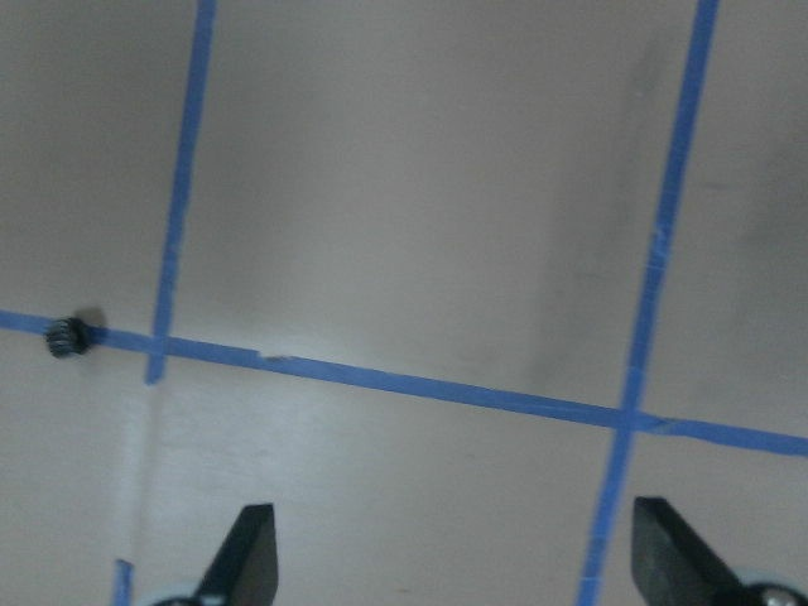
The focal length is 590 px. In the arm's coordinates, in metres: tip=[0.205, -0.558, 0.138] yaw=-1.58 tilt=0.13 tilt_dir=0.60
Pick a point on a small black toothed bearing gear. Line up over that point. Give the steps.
Small black toothed bearing gear: at (68, 333)
Going straight down, the gripper lands at: (452, 414)
Offset right in the image ≈ -0.200 m
Offset up in the image ≈ 0.045 m
Image right, in the arm's axes = (cos(yaw), sin(yaw)) = (cos(-1.58), sin(-1.58)) = (-0.009, -1.000)
Image up, in the arm's axes = (-sin(yaw), cos(yaw)) = (1.000, -0.009)
Move = offset right × image right + offset up × image up = -0.200 × (-0.009, -1.000) + 0.045 × (1.000, -0.009) = (0.047, 0.200) m
Target = tip + move = (0.205, -0.558) + (0.047, 0.200) = (0.252, -0.358) m
Length of the move = √(0.047² + 0.200²) = 0.205 m
Lined up to begin with (within 0.02 m)? 0.205 ≥ 0.02, so no
